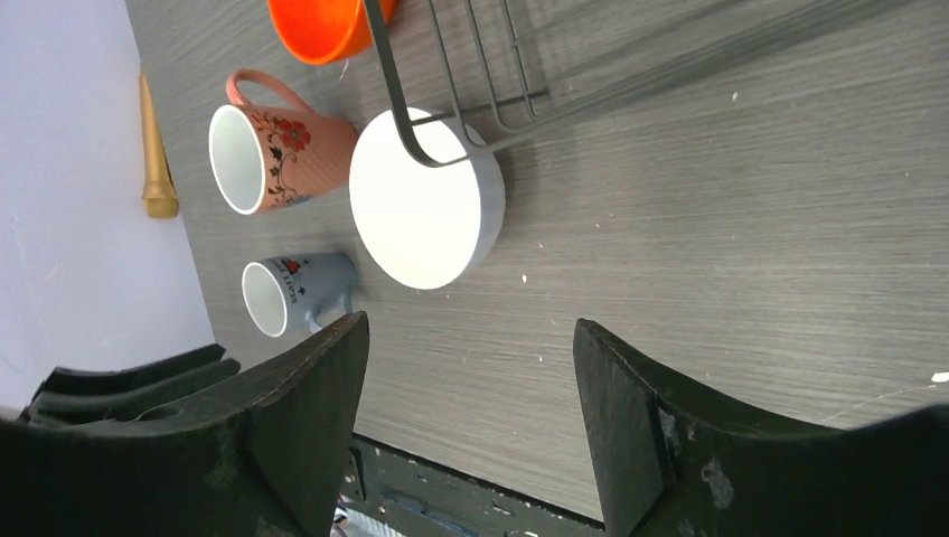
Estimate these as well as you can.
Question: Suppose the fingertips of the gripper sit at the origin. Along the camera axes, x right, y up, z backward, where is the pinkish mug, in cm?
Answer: -14.1, 10.5, -19.8

